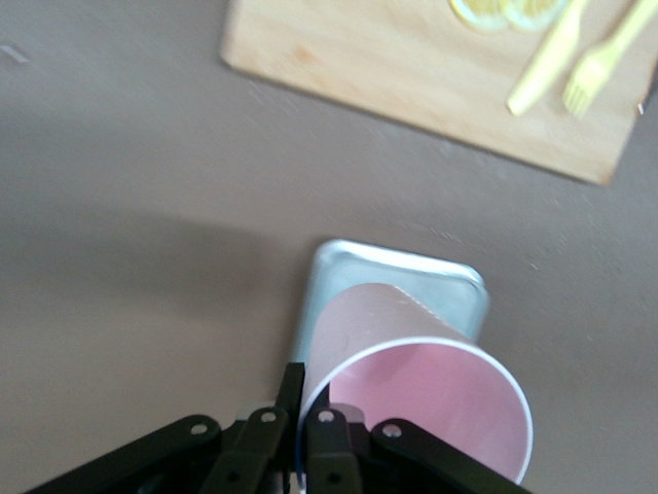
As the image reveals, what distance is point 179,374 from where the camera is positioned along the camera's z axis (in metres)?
0.346

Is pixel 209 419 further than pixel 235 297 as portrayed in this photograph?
No

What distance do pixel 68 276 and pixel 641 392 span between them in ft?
1.886

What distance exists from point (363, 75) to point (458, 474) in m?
0.268

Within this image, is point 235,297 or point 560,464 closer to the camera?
point 235,297

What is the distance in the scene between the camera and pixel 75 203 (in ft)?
0.970

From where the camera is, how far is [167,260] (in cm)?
31.8

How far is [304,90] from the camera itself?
28.9cm

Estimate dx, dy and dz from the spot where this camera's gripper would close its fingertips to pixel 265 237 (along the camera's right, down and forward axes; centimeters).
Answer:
(-4.4, -7.4, 16.0)

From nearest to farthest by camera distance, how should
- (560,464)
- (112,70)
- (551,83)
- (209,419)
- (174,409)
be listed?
(209,419)
(112,70)
(551,83)
(174,409)
(560,464)

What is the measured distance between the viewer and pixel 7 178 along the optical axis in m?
0.284

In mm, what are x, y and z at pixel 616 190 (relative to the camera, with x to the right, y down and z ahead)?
(257, -55, 358)

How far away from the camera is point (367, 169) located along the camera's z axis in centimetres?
32.0

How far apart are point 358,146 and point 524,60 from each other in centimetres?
14.2

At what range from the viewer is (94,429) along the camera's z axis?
349 mm

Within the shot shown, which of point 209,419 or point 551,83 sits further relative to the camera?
point 551,83

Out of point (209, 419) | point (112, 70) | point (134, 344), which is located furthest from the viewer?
point (134, 344)

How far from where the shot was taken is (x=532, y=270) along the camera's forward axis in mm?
369

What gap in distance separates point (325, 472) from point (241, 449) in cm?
2.3

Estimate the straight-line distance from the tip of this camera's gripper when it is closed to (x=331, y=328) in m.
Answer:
0.032

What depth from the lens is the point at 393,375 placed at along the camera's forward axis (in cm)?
20.8

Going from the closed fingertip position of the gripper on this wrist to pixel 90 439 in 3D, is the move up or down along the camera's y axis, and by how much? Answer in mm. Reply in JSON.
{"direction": "down", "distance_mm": 105}

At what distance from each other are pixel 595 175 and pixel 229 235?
0.316 m

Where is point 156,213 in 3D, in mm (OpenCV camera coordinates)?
(-135, -29, 306)

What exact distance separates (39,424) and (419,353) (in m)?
0.341

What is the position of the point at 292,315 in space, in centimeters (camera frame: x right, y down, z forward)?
(-3.4, 5.5, 34.6)

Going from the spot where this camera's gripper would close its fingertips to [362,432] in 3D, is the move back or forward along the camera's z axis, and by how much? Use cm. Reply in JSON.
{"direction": "back", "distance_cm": 4.7}
